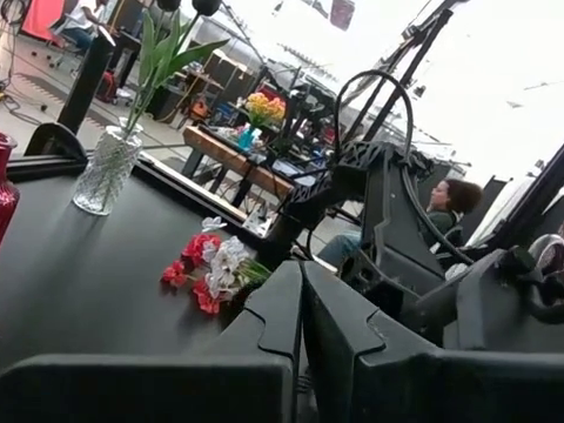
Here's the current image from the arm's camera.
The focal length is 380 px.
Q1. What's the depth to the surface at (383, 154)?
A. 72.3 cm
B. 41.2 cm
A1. B

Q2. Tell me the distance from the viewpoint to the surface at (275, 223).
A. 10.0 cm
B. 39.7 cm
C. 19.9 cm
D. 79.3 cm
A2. D

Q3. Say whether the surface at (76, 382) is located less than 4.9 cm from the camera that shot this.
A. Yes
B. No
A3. A

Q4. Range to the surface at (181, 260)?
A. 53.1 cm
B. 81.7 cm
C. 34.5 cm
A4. A

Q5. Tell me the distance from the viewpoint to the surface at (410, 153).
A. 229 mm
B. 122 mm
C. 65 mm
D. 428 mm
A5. D

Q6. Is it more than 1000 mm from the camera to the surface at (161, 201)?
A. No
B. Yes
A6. A

